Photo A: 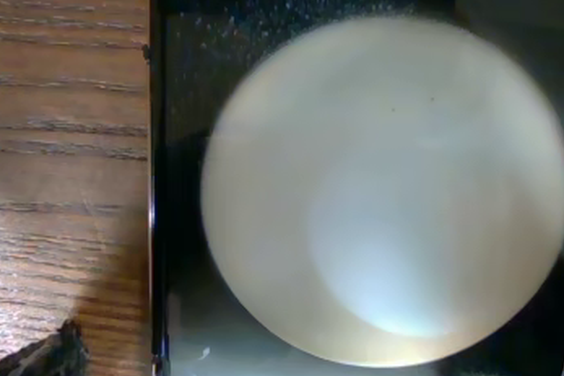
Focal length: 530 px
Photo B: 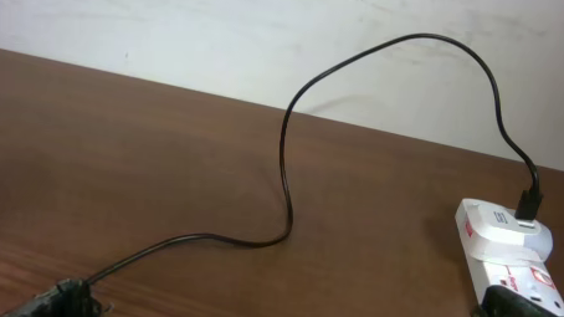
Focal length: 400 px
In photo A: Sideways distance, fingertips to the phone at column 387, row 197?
I'd say 8 millimeters right.
